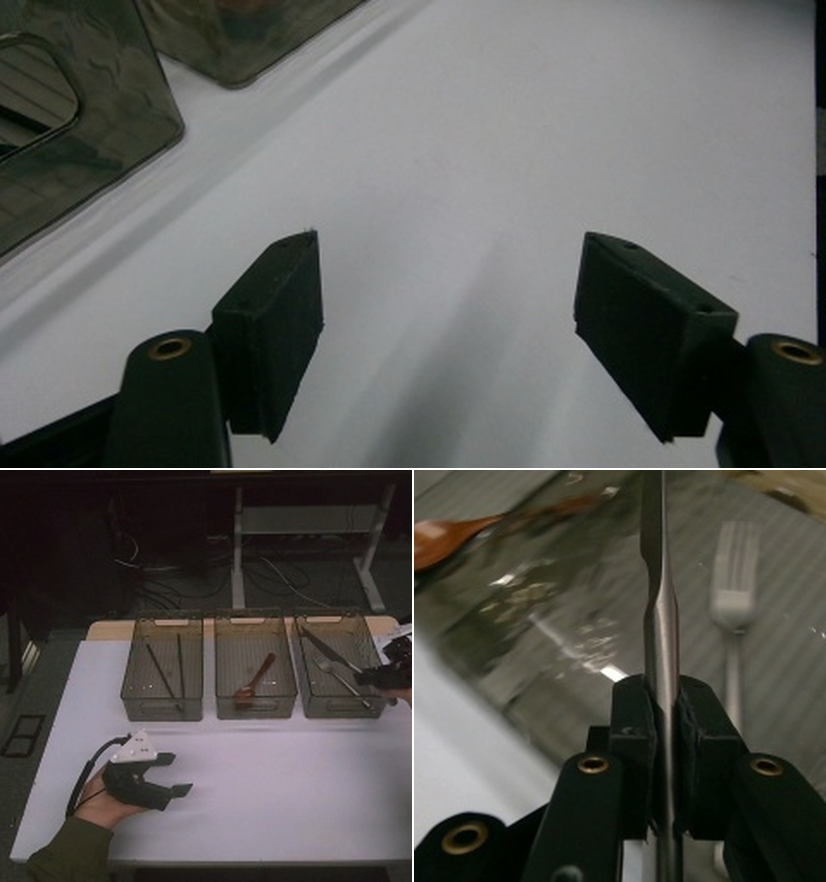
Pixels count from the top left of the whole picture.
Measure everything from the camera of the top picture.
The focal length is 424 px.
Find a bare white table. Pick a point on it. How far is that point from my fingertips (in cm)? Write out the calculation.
Where the fingertips would meet: pixel (449, 262), depth ≈ 11.4 cm
Bare white table: pixel (507, 147), depth ≈ 20.6 cm
Forward = object depth − fingertip depth = 20.6 − 11.4 = 9.2 cm
Right of the fingertips ≈ 3.6 cm
Down from the fingertips ≈ -5.0 cm
Total distance = √(forward² + right² + down²) = √(9.2² + 3.6² + (-5.0)²) = 11.1 cm
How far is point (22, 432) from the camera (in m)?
0.119
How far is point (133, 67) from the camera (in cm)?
15.1
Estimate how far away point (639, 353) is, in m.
0.077
